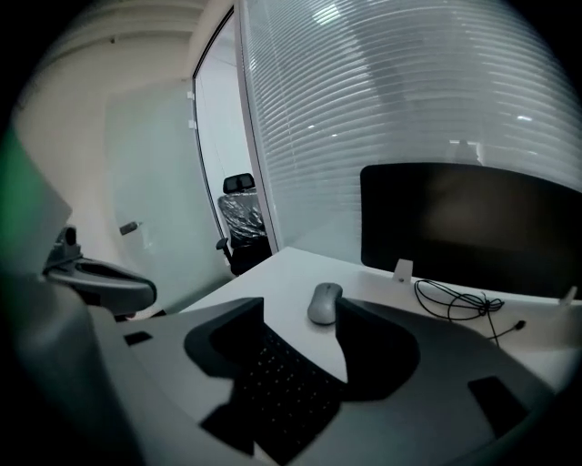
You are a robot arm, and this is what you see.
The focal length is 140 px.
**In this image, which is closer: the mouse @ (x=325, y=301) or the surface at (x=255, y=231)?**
mouse @ (x=325, y=301)

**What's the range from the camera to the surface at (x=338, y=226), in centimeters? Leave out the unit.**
38.3

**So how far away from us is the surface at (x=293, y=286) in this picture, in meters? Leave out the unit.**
0.332

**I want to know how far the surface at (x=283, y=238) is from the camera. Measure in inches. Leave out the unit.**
23.2

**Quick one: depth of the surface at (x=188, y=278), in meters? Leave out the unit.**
1.163

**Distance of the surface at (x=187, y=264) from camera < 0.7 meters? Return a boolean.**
false

